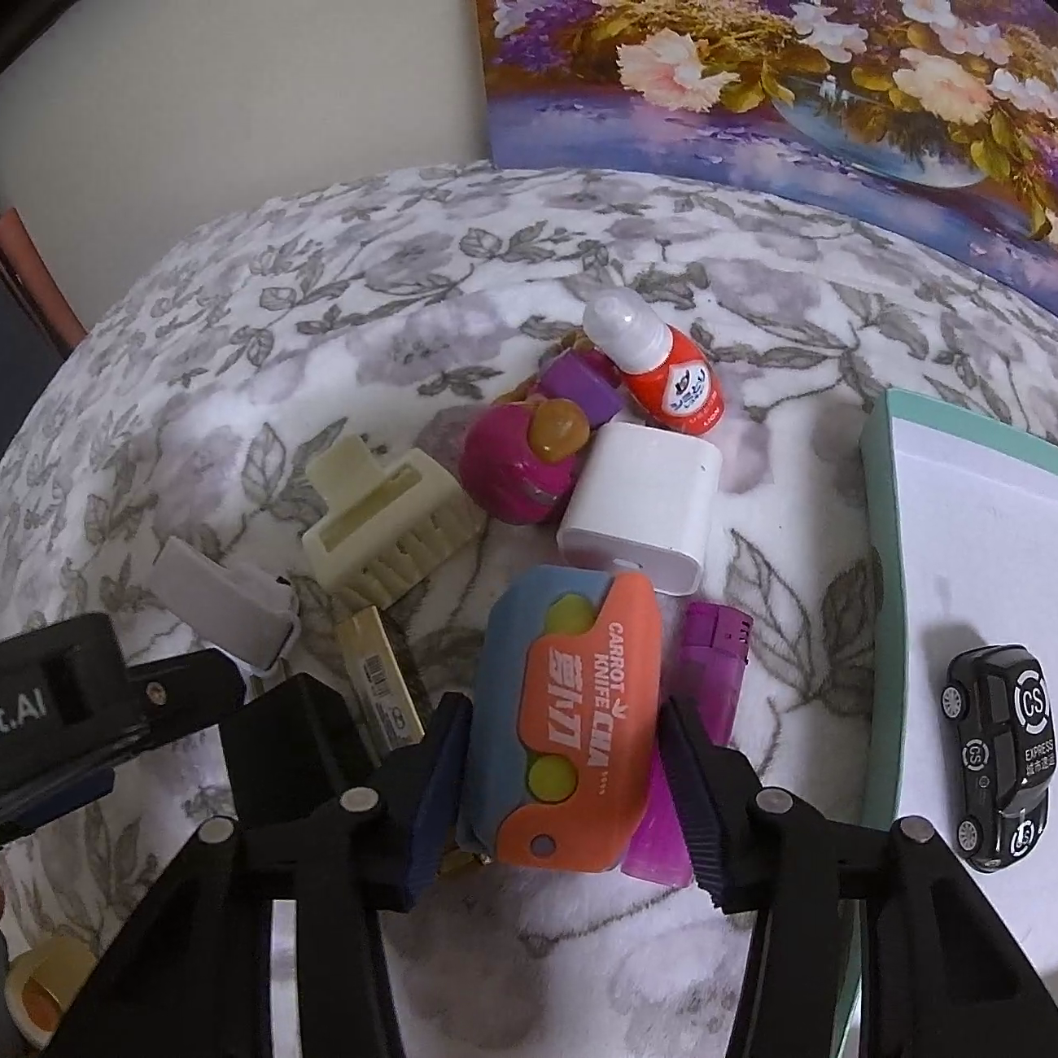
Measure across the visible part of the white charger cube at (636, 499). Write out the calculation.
True size: about 3.9 cm
Endpoints: (580, 478), (709, 527)
Size in pixels = sqrt((709 - 580)^2 + (527 - 478)^2) = 138 px
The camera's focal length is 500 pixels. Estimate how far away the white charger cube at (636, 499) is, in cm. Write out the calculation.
Depth = focal length * true size / size in pixels = 500 * 3.9 / 138 = 14.1 cm
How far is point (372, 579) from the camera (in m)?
0.143
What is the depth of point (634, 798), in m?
0.099
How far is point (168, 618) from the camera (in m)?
0.167
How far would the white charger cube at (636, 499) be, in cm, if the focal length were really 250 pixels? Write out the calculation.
Depth = focal length * true size / size in pixels = 250 * 3.9 / 138 = 7.1 cm
